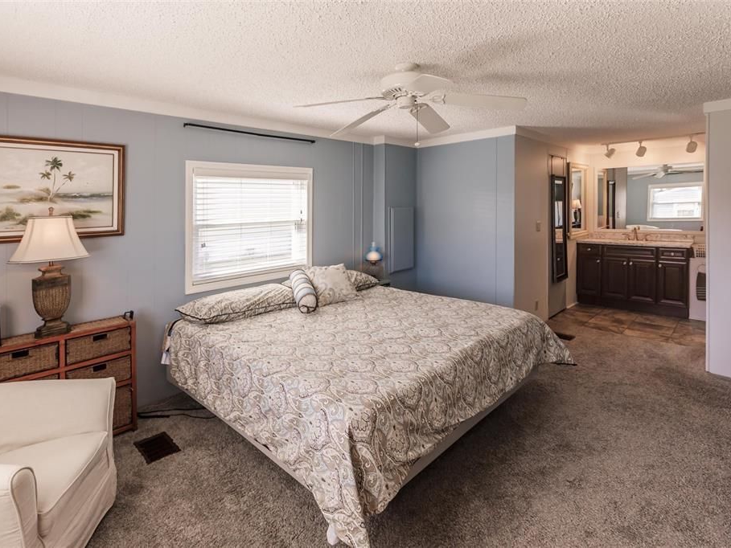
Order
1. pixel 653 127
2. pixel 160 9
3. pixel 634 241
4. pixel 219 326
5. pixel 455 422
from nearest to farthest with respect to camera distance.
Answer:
pixel 160 9, pixel 455 422, pixel 219 326, pixel 653 127, pixel 634 241

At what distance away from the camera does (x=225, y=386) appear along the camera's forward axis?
266 cm

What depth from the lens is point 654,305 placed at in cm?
588

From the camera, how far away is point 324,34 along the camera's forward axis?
7.12 feet

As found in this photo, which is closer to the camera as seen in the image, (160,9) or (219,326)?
(160,9)

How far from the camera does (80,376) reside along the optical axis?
9.28 feet

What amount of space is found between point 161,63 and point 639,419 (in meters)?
4.02

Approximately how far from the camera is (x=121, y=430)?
2.97 meters

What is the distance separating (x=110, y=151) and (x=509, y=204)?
151 inches

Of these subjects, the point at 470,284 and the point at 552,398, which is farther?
the point at 470,284

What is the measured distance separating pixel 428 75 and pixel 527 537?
7.67ft

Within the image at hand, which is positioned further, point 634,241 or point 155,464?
point 634,241

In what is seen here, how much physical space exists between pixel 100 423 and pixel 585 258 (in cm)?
647

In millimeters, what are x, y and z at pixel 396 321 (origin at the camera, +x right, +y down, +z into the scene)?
(248, 375, 3284)

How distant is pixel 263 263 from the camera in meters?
4.24

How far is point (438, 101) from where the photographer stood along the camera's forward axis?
2611 mm

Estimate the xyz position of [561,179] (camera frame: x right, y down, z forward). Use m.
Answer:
(2.70, -1.30, 5.74)

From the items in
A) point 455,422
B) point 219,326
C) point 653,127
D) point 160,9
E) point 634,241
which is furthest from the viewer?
point 634,241

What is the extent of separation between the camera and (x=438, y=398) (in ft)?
7.50

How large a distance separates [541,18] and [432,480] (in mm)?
2487

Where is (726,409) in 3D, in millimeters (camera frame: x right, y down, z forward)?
(2755, 1034, 3172)

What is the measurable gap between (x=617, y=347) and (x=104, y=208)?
16.8 feet

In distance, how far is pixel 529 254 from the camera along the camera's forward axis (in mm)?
5091
